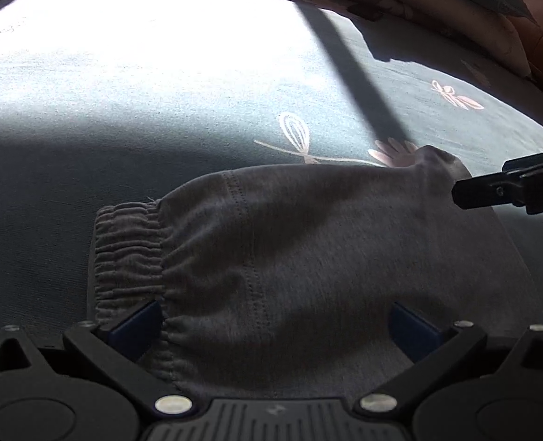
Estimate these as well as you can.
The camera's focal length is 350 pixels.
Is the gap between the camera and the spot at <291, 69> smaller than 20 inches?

Yes.

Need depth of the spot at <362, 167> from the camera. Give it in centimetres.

About 24.6 centimetres.

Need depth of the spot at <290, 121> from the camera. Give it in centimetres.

About 32.1 centimetres.

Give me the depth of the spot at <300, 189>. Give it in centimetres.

About 20.4 centimetres.

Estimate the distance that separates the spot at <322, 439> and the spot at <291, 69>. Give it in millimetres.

About 412 millimetres.

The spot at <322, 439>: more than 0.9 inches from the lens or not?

Yes.

